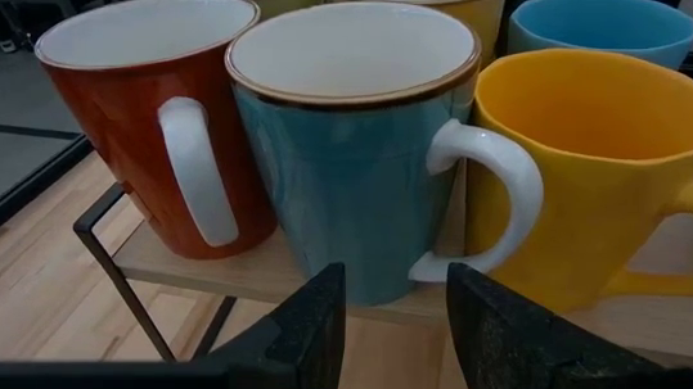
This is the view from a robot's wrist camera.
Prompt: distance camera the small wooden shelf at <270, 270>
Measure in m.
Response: 0.231

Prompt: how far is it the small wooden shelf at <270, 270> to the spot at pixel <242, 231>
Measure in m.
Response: 0.026

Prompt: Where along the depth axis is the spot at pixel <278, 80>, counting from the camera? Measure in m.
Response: 0.142

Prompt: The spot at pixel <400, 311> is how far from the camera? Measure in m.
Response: 0.198

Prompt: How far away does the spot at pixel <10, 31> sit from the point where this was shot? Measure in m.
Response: 3.495

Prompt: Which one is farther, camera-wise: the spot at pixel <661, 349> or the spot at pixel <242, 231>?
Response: spot at pixel <242, 231>

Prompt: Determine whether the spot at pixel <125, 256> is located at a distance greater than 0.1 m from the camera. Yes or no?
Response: Yes

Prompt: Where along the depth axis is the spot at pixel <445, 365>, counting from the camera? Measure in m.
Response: 0.318

